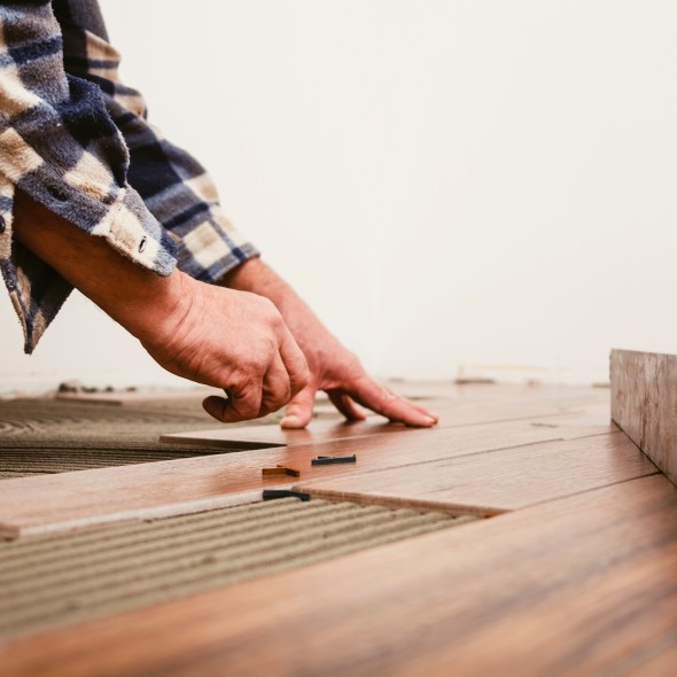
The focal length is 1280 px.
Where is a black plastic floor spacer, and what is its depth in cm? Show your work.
Pixel: (333, 460)
Edge pixels: (310, 461), (356, 458)
Size in the image = √((356 - 310)² + (461 - 458)²) = 46 px
True size ≈ 4.2 cm
Depth = focal length × true size / size in the image = 1280 × 4.2 / 46 = 116.9 cm
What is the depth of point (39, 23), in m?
1.148
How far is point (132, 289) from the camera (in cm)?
119.0
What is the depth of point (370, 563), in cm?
81.0
